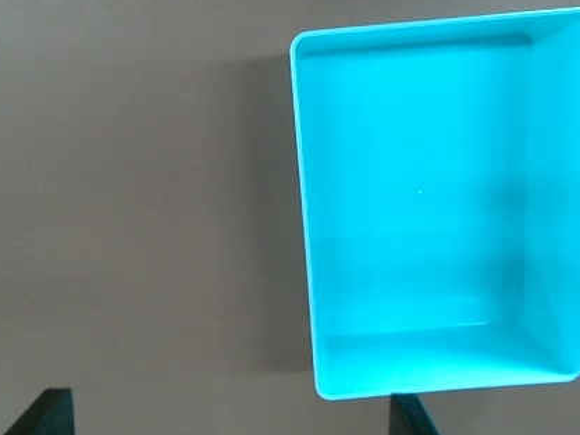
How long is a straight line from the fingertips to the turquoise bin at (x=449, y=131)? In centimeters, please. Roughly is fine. 43 centimeters
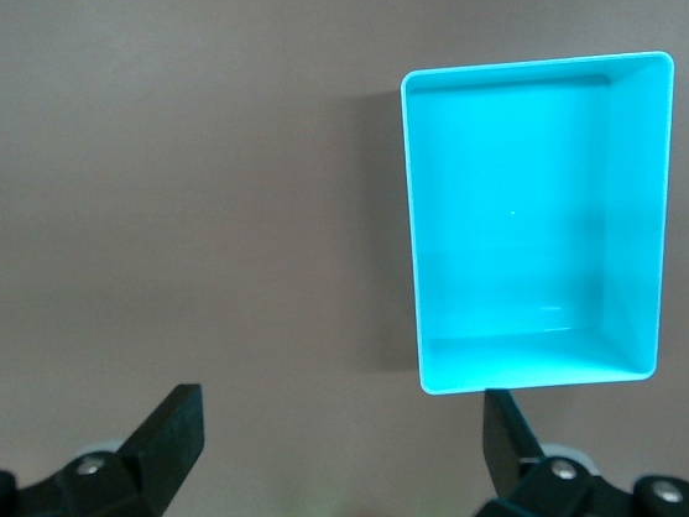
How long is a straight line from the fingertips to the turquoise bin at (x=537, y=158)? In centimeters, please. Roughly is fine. 44 centimeters
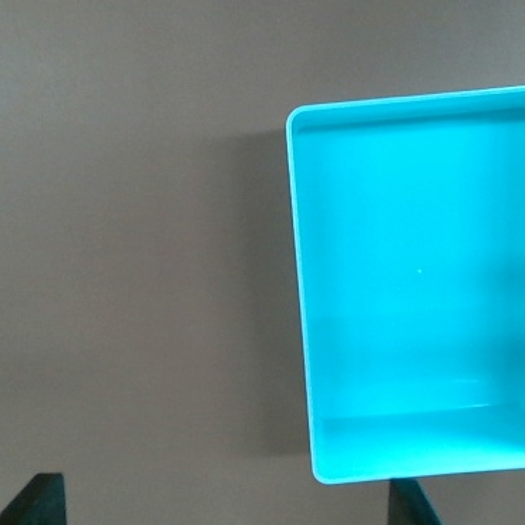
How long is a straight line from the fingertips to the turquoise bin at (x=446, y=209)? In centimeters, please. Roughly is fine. 43 centimeters
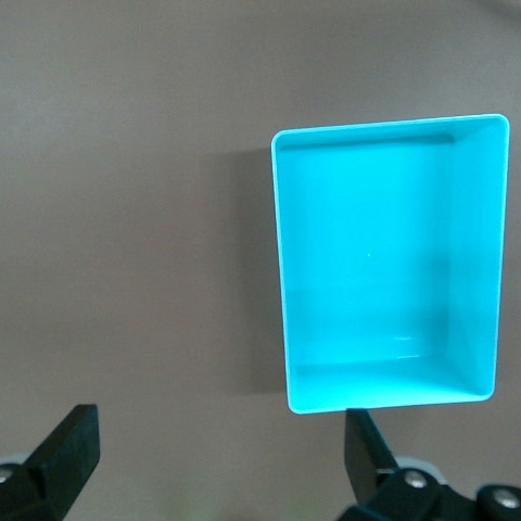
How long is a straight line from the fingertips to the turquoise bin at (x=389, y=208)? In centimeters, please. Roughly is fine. 44 centimeters
